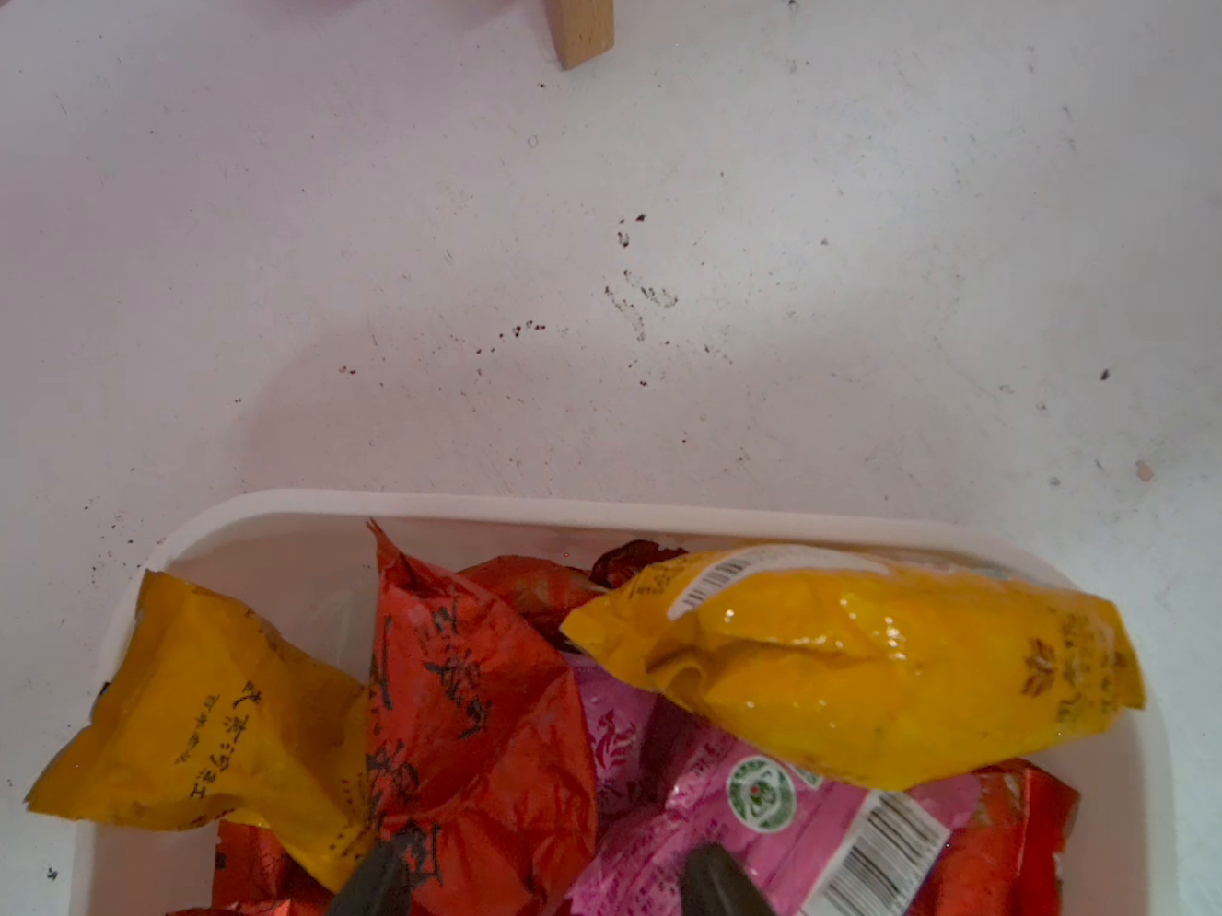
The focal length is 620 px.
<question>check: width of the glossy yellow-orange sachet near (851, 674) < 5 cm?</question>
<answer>yes</answer>
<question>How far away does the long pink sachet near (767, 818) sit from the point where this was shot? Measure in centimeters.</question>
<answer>13 cm</answer>
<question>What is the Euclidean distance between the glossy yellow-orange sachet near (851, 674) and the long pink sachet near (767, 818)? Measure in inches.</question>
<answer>2 in</answer>
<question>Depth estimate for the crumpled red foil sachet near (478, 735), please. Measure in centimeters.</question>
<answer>12 cm</answer>
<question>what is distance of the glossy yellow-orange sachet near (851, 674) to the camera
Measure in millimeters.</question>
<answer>99 mm</answer>
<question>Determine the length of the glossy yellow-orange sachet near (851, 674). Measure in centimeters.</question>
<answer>11 cm</answer>
